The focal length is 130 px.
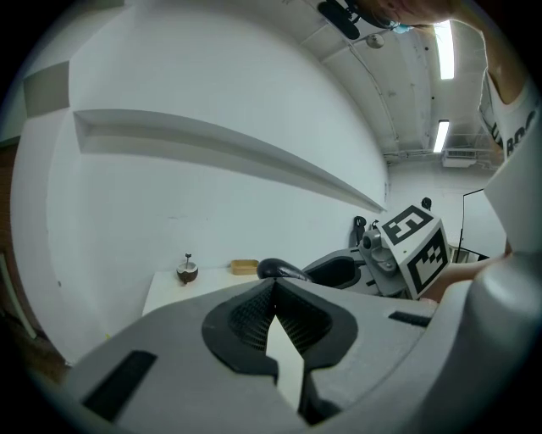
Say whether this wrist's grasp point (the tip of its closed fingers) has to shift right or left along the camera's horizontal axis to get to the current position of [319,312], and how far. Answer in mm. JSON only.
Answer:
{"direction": "right", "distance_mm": 17}

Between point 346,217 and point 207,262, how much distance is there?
5.878 feet

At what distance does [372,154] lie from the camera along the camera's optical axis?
2096 mm

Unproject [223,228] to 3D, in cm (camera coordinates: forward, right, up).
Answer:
(74.0, -29.0, -8.0)

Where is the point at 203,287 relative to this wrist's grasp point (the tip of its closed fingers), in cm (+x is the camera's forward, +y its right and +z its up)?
(39.6, -32.6, -28.4)

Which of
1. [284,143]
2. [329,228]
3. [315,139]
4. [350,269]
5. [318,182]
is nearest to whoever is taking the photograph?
[350,269]

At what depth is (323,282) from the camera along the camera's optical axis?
0.178m

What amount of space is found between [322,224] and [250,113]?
119.0 centimetres

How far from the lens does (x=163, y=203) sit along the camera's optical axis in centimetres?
54.6

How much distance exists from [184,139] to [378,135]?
3972 mm

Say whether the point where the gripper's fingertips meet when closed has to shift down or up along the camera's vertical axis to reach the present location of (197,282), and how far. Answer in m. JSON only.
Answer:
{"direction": "down", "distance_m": 0.276}

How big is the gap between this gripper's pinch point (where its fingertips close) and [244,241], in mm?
747

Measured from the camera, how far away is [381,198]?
263.4cm

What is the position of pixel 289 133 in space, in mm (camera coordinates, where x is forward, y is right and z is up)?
(789, 116, 562)

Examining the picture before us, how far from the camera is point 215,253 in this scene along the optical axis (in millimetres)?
716

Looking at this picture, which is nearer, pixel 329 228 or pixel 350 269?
pixel 350 269

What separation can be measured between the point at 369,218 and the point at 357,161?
1562 mm

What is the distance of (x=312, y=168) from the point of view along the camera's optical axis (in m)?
1.022

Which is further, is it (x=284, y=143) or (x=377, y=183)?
(x=377, y=183)

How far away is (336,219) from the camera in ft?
4.953

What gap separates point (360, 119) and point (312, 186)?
6.606 ft

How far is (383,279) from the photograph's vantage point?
0.105 metres

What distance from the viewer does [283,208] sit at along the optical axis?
0.998m

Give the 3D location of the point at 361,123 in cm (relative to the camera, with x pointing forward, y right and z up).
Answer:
(177.9, 164.3, 170.0)

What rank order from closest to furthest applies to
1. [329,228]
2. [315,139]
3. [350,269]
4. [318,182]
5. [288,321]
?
[288,321] → [350,269] → [315,139] → [318,182] → [329,228]

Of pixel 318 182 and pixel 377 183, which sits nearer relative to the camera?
pixel 318 182

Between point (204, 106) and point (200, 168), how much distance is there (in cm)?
32.8
